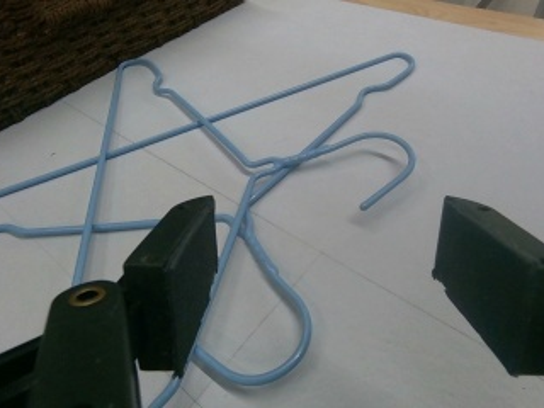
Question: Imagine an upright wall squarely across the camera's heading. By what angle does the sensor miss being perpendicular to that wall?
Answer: 42°

